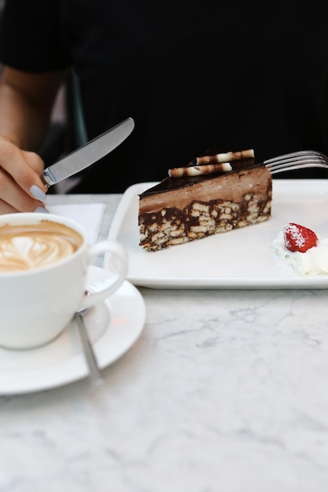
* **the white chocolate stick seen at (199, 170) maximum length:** 2 inches
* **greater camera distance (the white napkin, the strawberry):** the white napkin
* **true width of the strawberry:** 1 inch
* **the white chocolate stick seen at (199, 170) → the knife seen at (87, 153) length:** 4 inches
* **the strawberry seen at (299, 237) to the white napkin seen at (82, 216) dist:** 8 inches
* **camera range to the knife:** 26 inches
